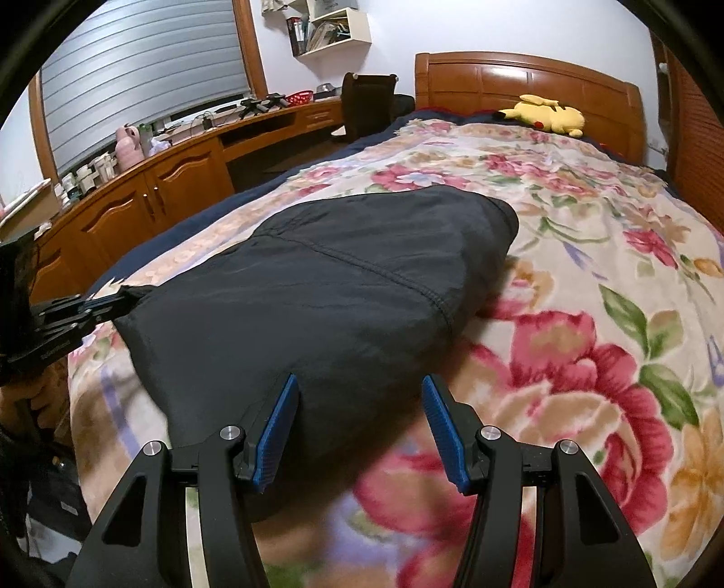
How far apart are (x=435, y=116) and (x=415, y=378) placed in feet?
5.196

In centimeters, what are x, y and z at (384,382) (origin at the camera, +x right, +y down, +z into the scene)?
(1.6, 4.2, 15.3)

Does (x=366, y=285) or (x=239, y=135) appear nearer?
(x=366, y=285)

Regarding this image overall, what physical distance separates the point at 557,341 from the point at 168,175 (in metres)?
1.277

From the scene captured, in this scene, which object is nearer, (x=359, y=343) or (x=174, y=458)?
(x=174, y=458)

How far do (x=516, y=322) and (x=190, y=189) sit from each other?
48.23 inches

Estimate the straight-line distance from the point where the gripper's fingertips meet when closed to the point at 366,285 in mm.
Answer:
69

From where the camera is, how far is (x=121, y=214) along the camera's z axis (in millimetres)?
780

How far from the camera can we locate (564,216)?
0.361 metres

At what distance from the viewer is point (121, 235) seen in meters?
0.804

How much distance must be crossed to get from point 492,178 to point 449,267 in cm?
46.9

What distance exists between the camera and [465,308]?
18.9cm

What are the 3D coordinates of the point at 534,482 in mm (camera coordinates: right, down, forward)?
(54, 54, 62)

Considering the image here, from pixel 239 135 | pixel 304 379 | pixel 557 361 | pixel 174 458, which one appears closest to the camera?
pixel 174 458

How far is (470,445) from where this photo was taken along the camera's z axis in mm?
72

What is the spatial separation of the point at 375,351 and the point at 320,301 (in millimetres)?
44

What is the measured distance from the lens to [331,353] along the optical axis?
0.469ft

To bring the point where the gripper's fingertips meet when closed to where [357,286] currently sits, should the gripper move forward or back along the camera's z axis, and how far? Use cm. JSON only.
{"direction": "forward", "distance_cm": 4.8}

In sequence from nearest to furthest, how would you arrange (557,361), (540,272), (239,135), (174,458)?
(174,458), (557,361), (540,272), (239,135)

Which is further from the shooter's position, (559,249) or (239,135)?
(239,135)

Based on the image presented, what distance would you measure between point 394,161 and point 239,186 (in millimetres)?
897

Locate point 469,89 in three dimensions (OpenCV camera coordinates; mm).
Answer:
(667, -1253, 1221)

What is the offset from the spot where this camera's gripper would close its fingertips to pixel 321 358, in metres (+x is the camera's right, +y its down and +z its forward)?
(-0.018, -0.010, 0.012)

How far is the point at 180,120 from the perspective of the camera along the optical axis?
1.177 m

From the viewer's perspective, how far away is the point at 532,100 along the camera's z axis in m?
0.924

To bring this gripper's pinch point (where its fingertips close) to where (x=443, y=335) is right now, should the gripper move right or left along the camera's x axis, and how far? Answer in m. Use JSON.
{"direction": "right", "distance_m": 0.053}

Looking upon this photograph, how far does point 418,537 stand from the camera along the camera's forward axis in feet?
0.439
